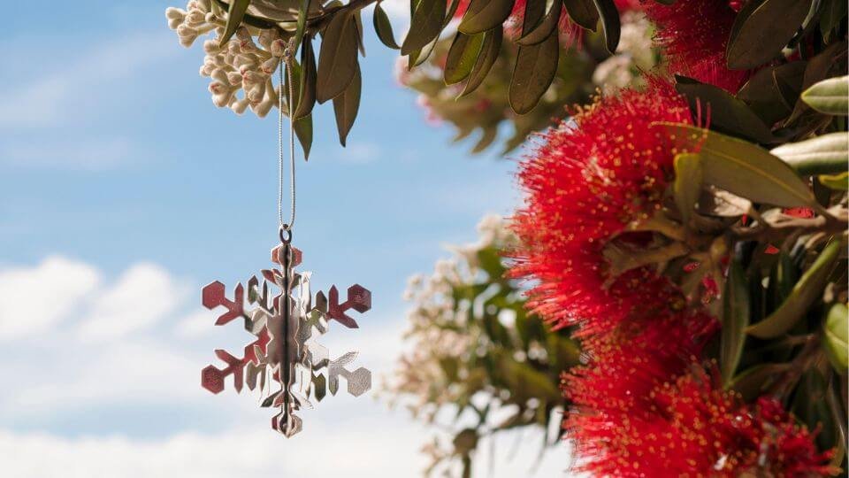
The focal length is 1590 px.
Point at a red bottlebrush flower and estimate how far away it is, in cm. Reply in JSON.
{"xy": [597, 210], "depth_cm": 56.0}
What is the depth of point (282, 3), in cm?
66.6
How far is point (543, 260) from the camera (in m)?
0.580
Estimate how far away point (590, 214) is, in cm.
56.2
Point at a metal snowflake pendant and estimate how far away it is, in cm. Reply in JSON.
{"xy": [286, 340], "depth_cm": 65.5}
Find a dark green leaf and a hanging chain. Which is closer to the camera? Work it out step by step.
Dark green leaf: pixel (743, 168), depth ≈ 55.3 cm
Hanging chain: pixel (280, 159), depth ≈ 68.4 cm
Depths: 55.3 < 68.4
Closer to the camera: dark green leaf
